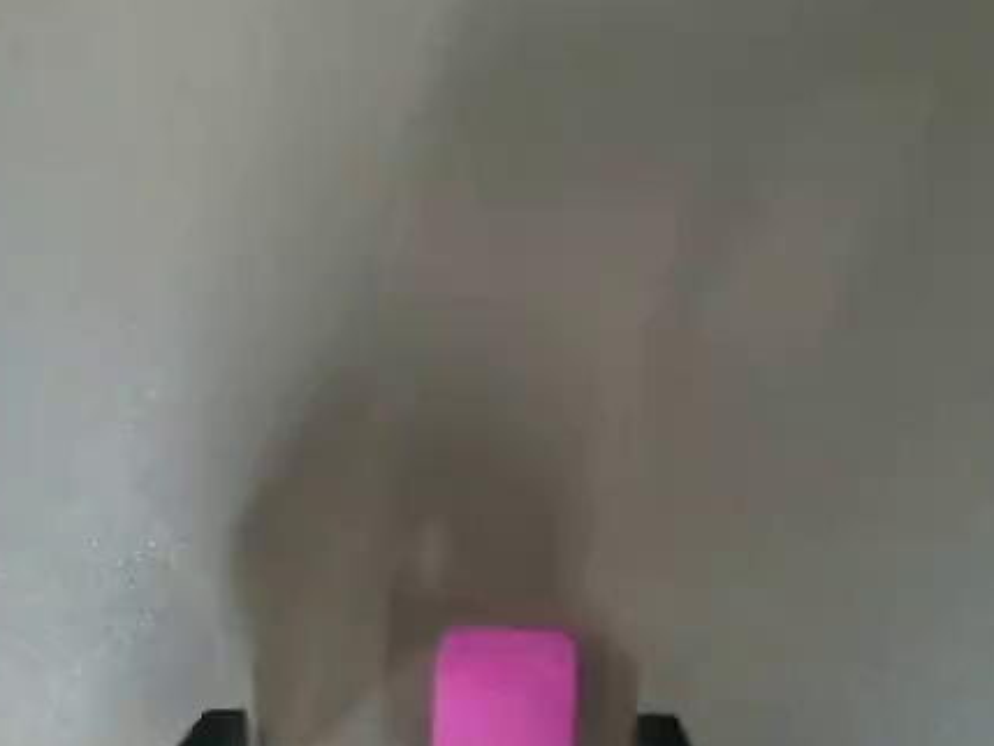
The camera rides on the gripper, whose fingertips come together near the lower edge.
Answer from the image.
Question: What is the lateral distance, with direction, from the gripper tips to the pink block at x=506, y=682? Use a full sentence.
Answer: Lining my fingers up with the pink block at x=506, y=682 takes a sideways move of 11 mm right.

